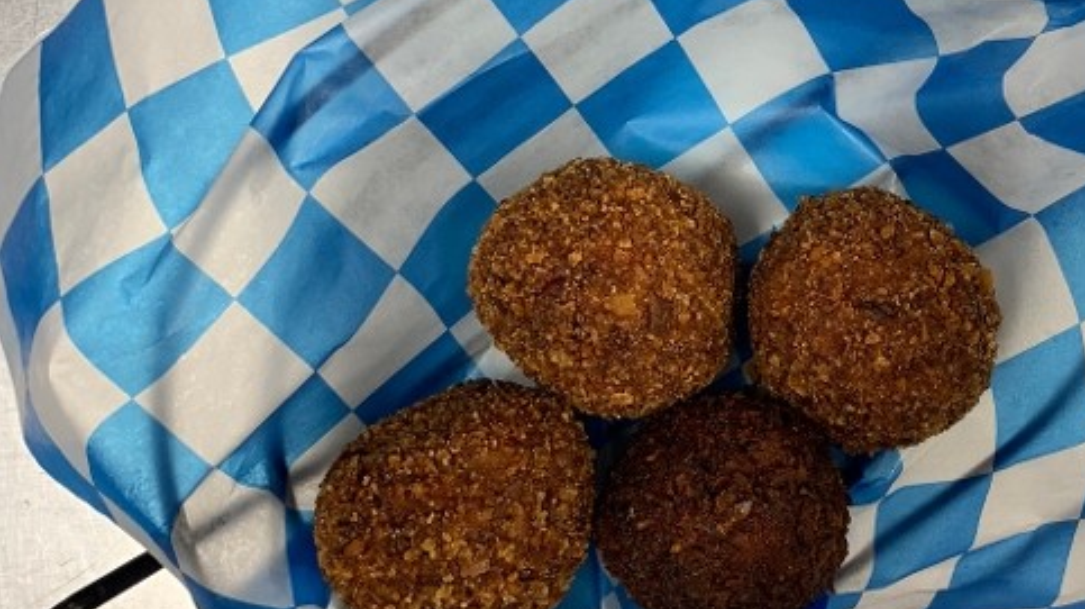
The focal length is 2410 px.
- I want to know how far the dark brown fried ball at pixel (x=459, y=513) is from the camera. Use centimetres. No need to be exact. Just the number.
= 39
